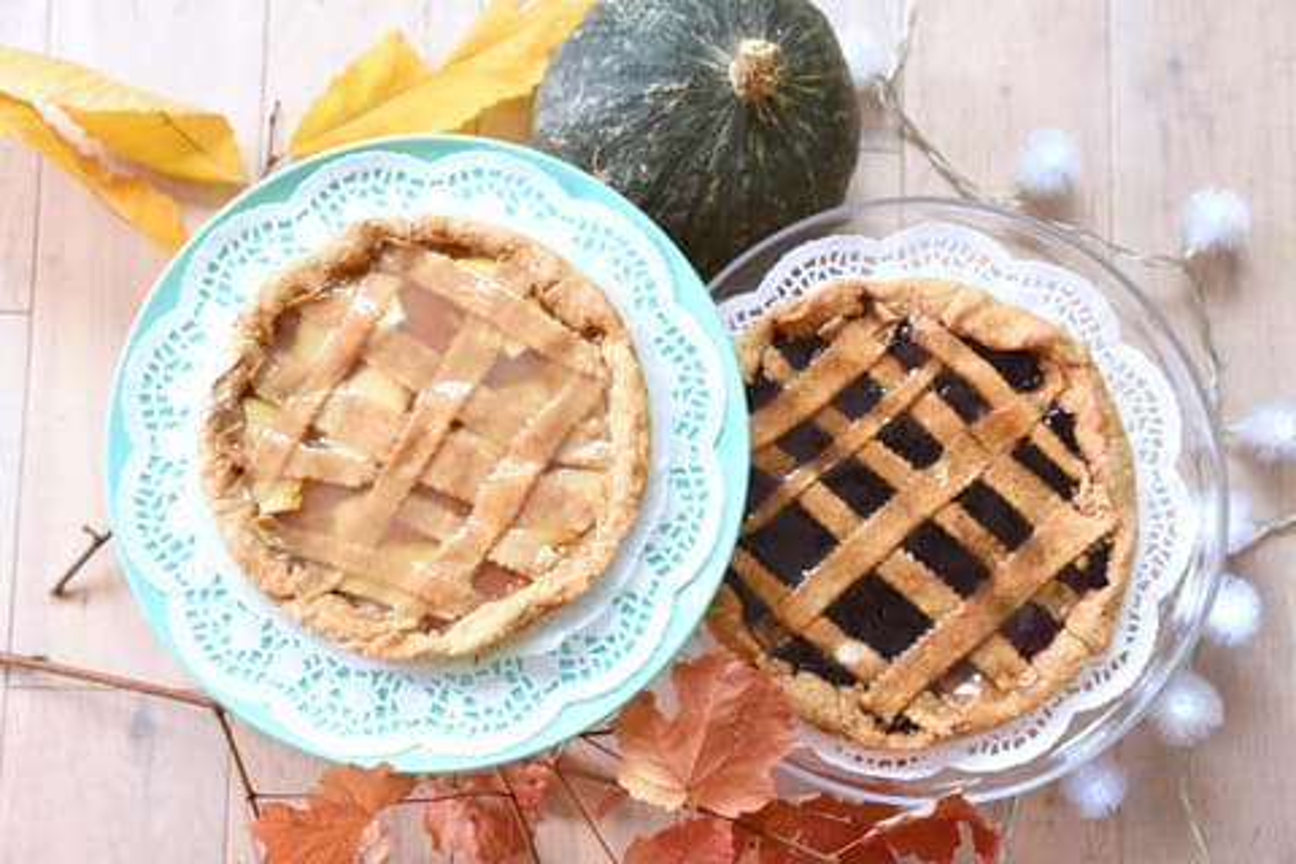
[request] The golden pie crust at [927, 511]: how wide?
[reply] 20.2 cm
[request] What's the range from the camera to the glass cake stand?
[reply] 106.0 cm
[request] Give me the range from the camera to the golden pie crust at [927, 511].
[reply] 104.8 cm
